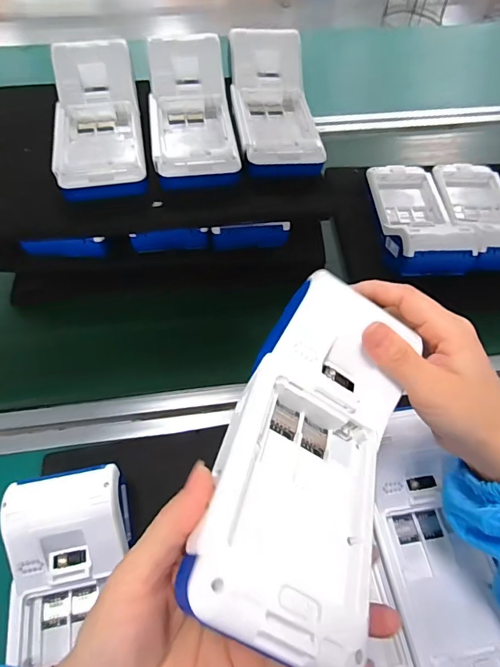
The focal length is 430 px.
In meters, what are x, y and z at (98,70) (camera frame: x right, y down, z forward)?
(-0.153, -0.265, 0.443)

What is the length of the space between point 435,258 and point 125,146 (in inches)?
12.96

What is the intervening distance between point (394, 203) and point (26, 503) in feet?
1.681

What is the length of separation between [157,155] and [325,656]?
393mm

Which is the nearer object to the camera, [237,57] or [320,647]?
[320,647]

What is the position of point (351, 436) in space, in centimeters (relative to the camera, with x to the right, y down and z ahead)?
(5.8, 5.9, 24.3)

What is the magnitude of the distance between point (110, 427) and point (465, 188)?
20.78 inches

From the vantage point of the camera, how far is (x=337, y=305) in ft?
0.803

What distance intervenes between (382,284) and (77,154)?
0.309 meters

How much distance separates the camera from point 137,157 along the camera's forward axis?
398 mm

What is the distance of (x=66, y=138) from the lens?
41.8 centimetres

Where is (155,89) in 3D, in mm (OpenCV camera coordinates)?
(-98, -253, 453)

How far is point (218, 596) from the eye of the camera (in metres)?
0.148

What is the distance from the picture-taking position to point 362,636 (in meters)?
0.163

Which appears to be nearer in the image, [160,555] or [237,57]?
[160,555]

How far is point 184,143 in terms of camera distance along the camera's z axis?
1.405 ft

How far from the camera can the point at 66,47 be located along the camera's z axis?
437 millimetres

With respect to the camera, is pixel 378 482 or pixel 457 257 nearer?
pixel 378 482

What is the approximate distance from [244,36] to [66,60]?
18.5cm

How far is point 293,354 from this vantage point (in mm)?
232

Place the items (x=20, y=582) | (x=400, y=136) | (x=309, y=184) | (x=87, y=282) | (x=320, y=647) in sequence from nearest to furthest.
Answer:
(x=320, y=647) → (x=20, y=582) → (x=309, y=184) → (x=87, y=282) → (x=400, y=136)

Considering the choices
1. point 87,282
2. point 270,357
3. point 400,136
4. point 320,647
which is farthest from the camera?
point 400,136

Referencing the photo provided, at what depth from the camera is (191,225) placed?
0.420m
